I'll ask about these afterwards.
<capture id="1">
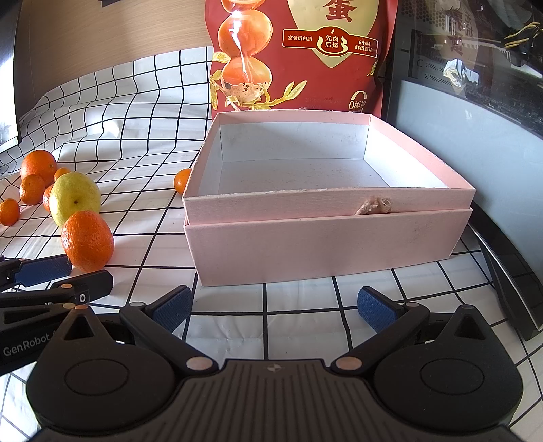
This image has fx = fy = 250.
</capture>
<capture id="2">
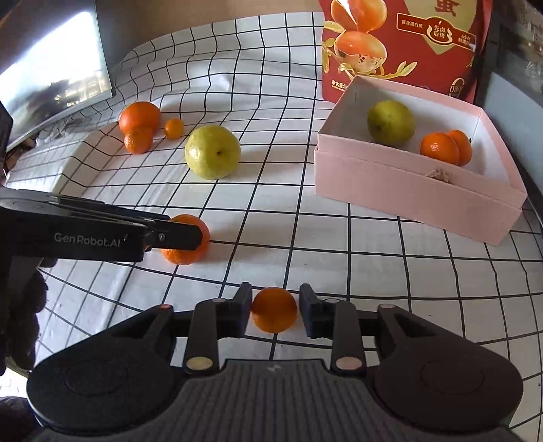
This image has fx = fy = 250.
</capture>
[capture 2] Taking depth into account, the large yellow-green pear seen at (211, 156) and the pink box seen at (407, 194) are 19 centimeters apart.
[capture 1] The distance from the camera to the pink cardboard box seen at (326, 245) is 15 centimeters.
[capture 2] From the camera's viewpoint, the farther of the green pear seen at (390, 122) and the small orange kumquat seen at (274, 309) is the green pear.
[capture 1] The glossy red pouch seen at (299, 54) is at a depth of 25 centimeters.
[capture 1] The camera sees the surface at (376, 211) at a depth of 14 centimeters.
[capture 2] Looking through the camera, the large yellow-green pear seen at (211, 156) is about 24 centimeters away.
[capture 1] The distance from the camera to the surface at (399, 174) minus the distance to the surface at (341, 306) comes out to 9 centimeters.
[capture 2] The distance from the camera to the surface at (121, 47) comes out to 38 centimeters.
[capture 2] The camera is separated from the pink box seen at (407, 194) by 19 centimeters.
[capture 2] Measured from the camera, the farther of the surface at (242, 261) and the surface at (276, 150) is the surface at (276, 150).
